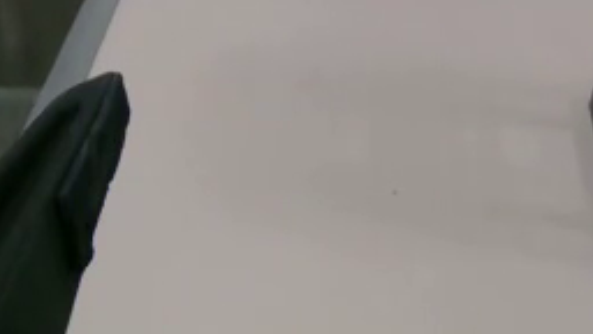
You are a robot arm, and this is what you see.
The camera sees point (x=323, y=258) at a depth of 14.1 in.
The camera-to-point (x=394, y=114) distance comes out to 16.8 in.
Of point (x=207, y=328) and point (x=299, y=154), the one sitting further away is point (x=299, y=154).
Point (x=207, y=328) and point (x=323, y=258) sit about 2.4 in from each other.
